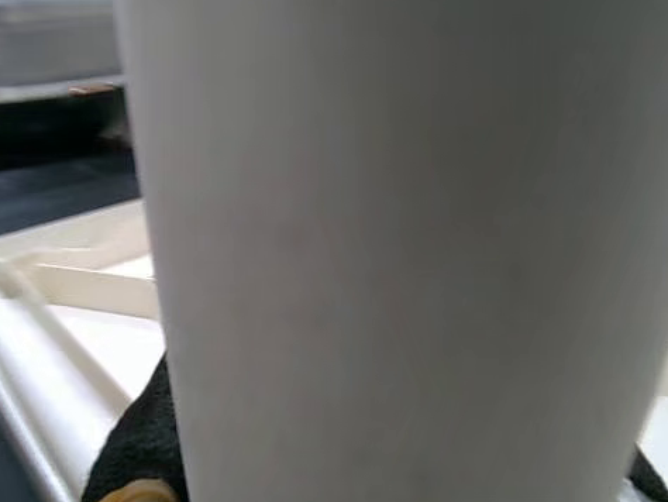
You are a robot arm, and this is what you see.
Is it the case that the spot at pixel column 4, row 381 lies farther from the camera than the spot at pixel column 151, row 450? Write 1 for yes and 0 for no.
1
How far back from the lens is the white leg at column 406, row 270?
5.0 centimeters.
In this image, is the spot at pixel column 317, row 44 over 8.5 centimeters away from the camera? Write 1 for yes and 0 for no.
0
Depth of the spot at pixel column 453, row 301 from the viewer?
5.0 centimeters.
